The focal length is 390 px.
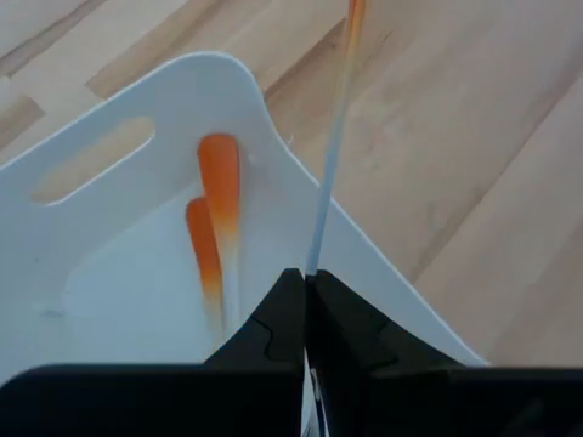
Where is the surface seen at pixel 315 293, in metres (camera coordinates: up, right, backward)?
(-0.017, 0.005, -0.088)

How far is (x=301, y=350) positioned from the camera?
64 mm

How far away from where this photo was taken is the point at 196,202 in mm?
207

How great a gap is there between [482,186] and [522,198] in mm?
23

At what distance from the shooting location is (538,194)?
22.7cm

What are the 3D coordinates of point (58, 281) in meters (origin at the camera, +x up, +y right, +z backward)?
(-0.033, -0.121, -0.198)

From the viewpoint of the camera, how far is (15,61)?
246 millimetres

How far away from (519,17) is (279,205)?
0.212 m

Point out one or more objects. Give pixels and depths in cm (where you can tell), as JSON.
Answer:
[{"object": "orange-handled utensil", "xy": [332, 158]}, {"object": "white tray", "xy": [28, 291], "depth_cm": 19.1}]

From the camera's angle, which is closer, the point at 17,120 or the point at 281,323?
the point at 281,323

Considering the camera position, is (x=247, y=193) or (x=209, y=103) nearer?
(x=209, y=103)

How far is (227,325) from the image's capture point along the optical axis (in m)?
0.195

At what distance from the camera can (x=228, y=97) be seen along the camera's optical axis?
170mm

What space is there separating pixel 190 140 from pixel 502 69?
20.2 centimetres

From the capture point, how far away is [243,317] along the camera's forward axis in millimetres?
197

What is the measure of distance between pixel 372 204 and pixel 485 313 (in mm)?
80

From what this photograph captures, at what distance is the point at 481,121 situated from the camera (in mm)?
241

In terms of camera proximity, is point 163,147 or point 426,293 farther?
point 426,293
